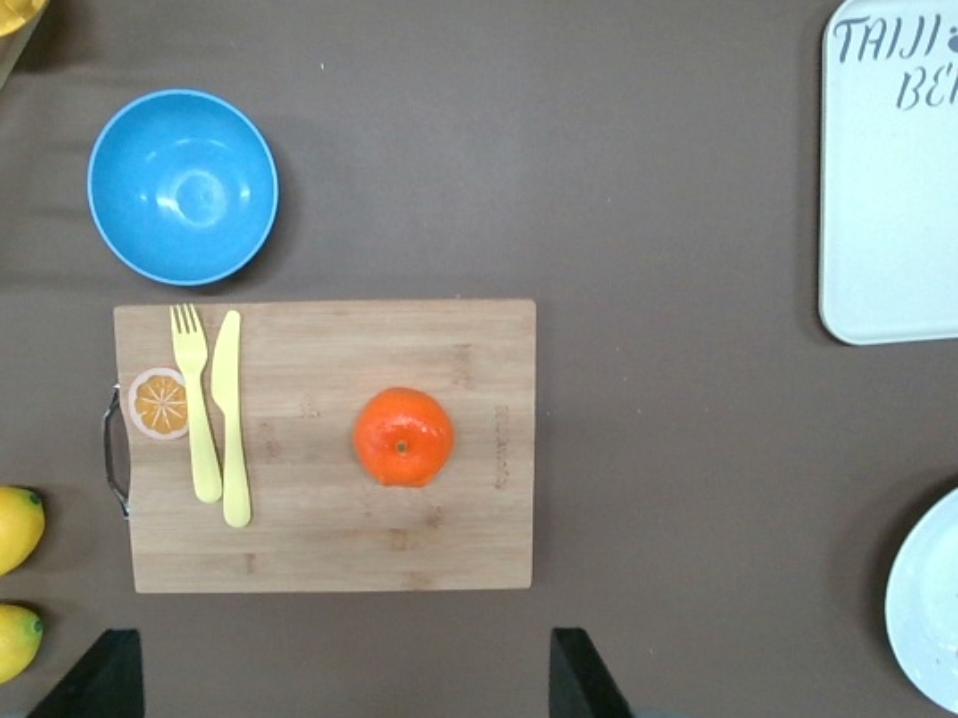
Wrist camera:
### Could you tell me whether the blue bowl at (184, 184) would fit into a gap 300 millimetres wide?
Yes

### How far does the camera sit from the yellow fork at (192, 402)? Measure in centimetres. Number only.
53.9

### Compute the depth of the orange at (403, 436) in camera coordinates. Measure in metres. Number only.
0.492

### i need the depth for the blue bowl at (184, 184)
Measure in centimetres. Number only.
52.2

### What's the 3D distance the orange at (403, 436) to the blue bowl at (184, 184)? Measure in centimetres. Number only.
25.1

